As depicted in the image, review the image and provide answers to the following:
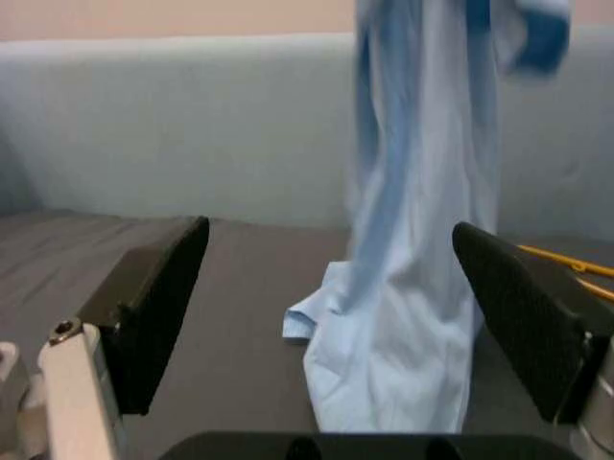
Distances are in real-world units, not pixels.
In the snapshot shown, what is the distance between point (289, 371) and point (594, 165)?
808 mm

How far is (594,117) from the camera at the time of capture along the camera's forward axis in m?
0.71

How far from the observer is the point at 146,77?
0.84 meters

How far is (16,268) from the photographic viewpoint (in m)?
0.66

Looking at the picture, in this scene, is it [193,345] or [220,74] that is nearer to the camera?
[193,345]

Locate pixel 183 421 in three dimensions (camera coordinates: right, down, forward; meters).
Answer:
(-0.156, 0.184, 0.402)

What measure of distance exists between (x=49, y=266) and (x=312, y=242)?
1.891ft

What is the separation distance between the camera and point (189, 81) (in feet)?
2.73

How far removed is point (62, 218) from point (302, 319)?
2.619 feet

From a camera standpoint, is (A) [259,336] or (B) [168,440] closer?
(B) [168,440]

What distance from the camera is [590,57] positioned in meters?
0.69

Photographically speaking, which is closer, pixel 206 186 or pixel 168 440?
pixel 168 440

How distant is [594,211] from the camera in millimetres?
759

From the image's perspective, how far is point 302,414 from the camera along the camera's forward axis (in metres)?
0.41

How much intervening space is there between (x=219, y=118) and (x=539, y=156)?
80.8cm

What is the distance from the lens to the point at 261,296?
0.59m

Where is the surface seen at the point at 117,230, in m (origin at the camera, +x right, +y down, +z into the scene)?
(-0.486, -0.002, 0.811)

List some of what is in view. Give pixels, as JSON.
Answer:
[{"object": "shirt", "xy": [421, 241]}]
